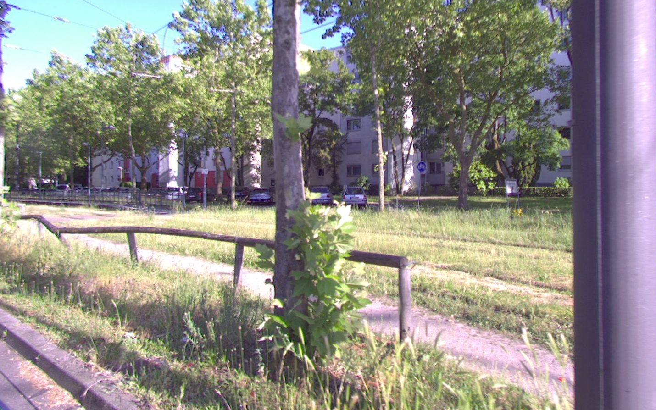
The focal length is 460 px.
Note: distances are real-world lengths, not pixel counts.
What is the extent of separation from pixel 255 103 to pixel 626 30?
127 ft

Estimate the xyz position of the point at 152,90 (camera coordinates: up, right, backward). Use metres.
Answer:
(8.33, -12.96, -34.71)

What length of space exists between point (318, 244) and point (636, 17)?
29.8 feet

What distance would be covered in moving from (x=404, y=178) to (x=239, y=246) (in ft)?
106

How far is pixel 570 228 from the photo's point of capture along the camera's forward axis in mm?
10467

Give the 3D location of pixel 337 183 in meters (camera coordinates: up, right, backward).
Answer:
(2.56, 1.27, -55.73)

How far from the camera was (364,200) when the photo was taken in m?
29.3

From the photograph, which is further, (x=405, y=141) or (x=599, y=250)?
(x=405, y=141)

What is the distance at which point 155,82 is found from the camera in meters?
34.4

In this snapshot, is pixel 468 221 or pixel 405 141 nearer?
pixel 468 221

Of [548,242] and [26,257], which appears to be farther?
[548,242]

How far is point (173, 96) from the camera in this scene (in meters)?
37.7

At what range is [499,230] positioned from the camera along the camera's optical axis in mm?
11773

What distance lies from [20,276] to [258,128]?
3643 cm

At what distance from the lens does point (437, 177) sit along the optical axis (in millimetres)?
49214

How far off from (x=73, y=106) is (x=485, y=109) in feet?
121

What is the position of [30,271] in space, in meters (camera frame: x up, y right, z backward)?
(-0.89, -4.10, -6.69)

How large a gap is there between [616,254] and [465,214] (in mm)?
6529

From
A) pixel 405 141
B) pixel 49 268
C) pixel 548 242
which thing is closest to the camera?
pixel 49 268

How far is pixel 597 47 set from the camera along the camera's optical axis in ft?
5.69

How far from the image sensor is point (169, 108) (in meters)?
36.9

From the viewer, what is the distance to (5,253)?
332 inches

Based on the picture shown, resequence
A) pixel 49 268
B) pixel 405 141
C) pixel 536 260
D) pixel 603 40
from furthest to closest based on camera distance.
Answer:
pixel 405 141
pixel 536 260
pixel 49 268
pixel 603 40
